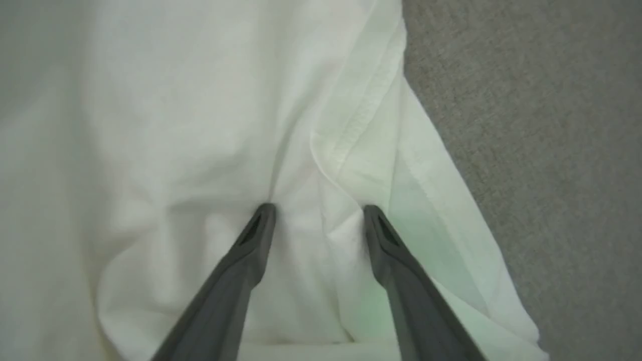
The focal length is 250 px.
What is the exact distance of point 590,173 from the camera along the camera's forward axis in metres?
0.12

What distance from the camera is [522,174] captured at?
11.2 cm

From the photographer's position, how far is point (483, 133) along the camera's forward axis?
105mm

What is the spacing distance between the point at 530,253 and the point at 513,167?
0.144 ft

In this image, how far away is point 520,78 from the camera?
10.9cm

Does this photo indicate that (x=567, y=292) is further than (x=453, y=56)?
Yes

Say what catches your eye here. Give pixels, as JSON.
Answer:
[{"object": "stitched hem", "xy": [366, 110]}]

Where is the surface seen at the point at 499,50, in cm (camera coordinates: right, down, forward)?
(8.0, -5.7, 10.6)

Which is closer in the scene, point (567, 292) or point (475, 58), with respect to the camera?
point (475, 58)

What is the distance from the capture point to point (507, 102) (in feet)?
0.35

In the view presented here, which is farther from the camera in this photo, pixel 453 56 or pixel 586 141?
pixel 586 141

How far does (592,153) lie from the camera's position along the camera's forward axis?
0.12 m

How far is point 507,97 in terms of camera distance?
10.8cm

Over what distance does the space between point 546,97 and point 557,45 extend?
28mm

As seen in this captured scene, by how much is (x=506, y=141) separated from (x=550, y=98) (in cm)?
3.5

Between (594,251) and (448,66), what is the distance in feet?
0.44

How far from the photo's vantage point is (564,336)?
0.415ft

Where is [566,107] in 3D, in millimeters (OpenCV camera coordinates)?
(122, -35, 117)
